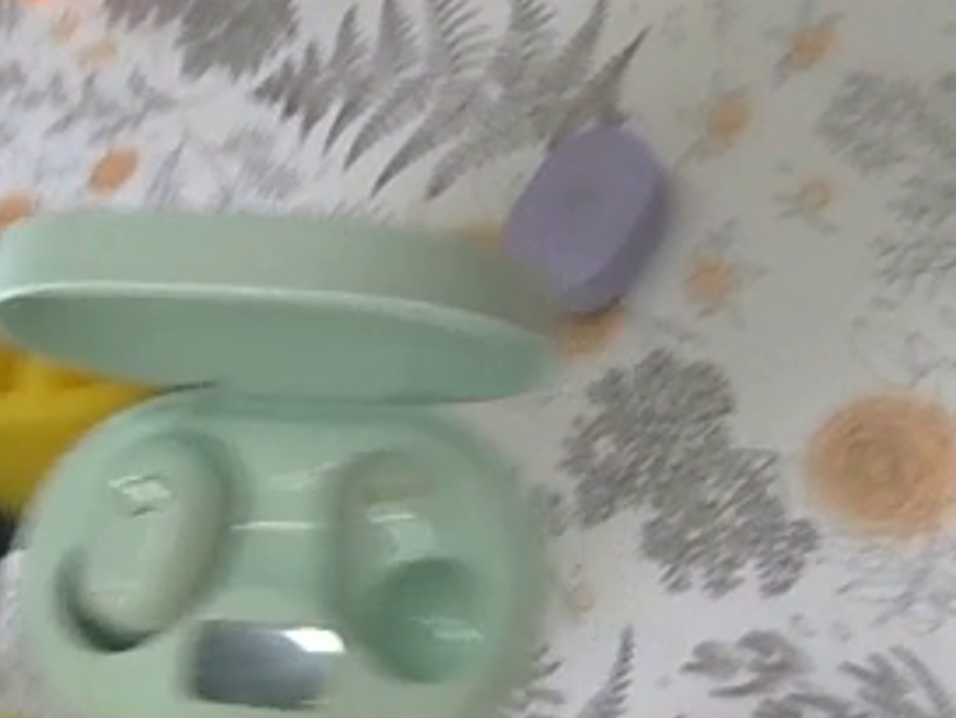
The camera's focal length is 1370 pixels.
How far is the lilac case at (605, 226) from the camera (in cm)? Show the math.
True span ≈ 4.4 cm
Opposite edges: (532, 177), (648, 255)
Span in pixels = √((648 - 532)² + (255 - 177)²) = 140 px
Depth = focal length × true span / span in pixels = 1370 × 4.4 / 140 = 43.1 cm
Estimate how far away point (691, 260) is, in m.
0.427
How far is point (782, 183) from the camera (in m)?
0.425
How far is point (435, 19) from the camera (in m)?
0.518
